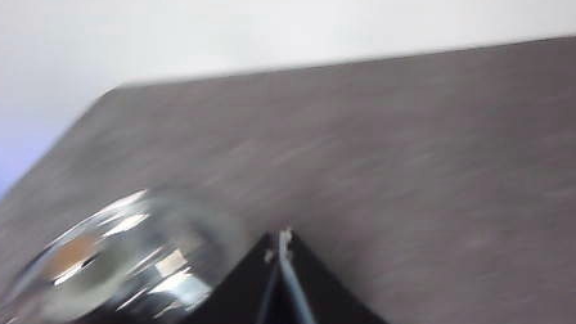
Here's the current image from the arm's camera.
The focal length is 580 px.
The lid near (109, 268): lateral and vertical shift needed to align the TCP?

12.5 cm left and 17.5 cm down in the tool frame.

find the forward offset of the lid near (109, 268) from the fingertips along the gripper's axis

25.0 cm.

